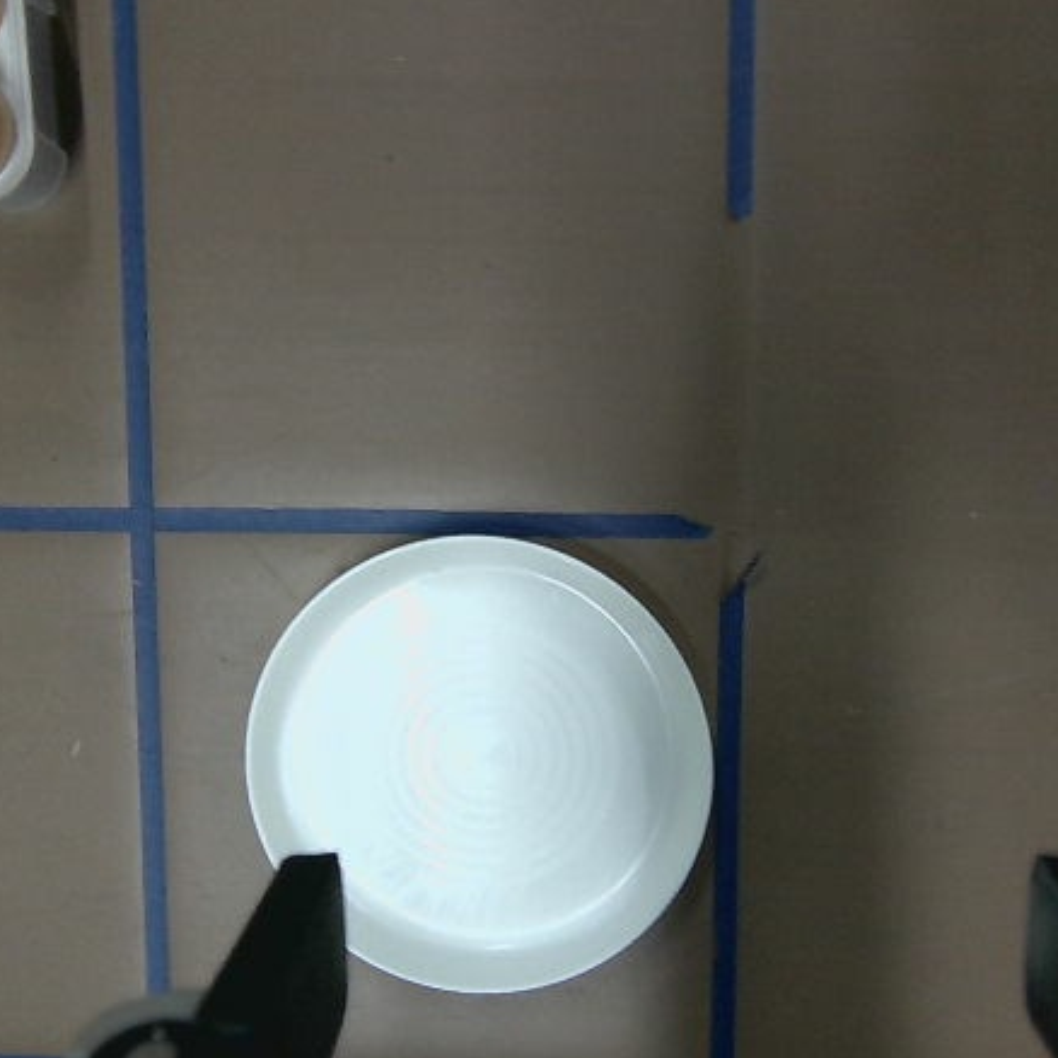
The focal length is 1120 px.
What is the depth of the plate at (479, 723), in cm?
45.3
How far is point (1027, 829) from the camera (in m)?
0.455
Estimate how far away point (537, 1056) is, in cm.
47.2
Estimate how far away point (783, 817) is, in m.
0.458
